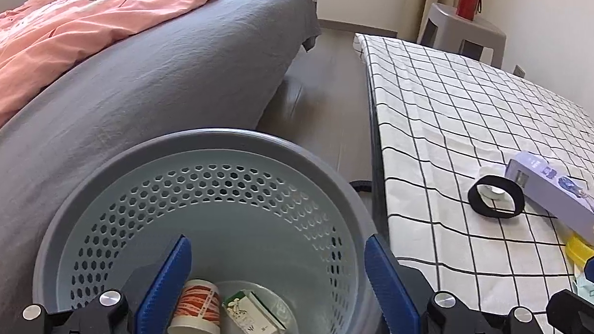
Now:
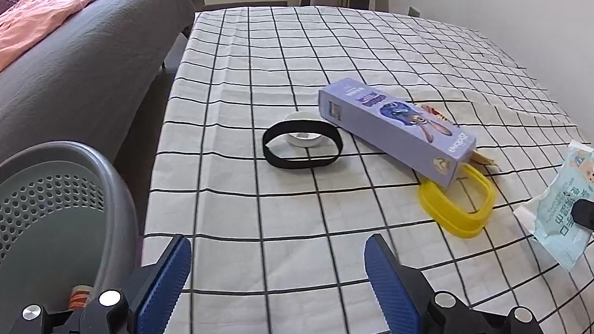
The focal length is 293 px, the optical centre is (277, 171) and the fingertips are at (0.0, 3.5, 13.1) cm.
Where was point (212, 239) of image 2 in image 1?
[448, 269]
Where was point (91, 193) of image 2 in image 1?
[277, 194]
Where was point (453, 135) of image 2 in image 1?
out of view
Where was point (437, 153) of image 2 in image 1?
out of view
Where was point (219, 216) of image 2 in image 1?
[448, 249]
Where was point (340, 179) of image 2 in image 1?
[516, 232]
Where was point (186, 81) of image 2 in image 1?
[389, 108]
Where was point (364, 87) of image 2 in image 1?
[539, 161]
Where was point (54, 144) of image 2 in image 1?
[245, 133]
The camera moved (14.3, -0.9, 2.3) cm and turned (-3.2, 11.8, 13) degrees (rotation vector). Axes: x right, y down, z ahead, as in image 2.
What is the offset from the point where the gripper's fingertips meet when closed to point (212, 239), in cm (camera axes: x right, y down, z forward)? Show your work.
Same point in image 1: (448, 269)
Lens distortion: too large to triangulate
Depth by eye ≈ 18.9 cm
Right of the camera ≈ -4.3 cm
Down from the camera ≈ 4.5 cm
From the fingertips = (right, down, depth) - fingertips = (-4.3, 4.5, 18.9) - (0.0, 3.5, 13.1) = (-4.3, 1.0, 5.8) cm
Would the fingertips close on that exact spot? no
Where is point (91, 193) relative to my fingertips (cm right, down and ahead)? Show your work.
Same point in image 1: (277, 194)
Lens distortion: too large to triangulate
Depth by eye ≈ 26.9 cm
Right of the camera ≈ -20.0 cm
Down from the camera ≈ 2.3 cm
From the fingertips = (right, down, depth) - fingertips = (-20.0, 2.3, 26.9) - (0.0, 3.5, 13.1) = (-20.0, -1.2, 13.8) cm
Would the fingertips close on that exact spot? no
